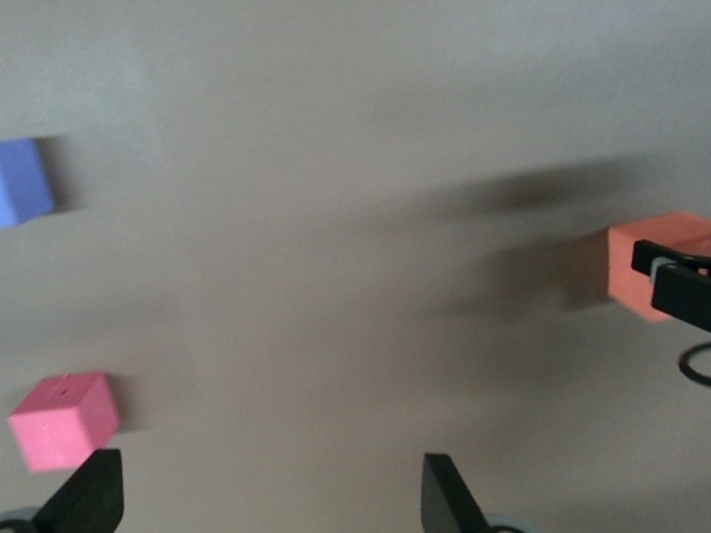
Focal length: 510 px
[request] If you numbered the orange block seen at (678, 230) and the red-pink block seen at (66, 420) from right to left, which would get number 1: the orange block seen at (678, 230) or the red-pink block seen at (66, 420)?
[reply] The orange block.
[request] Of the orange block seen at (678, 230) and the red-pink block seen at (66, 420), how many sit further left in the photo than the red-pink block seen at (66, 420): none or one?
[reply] None.
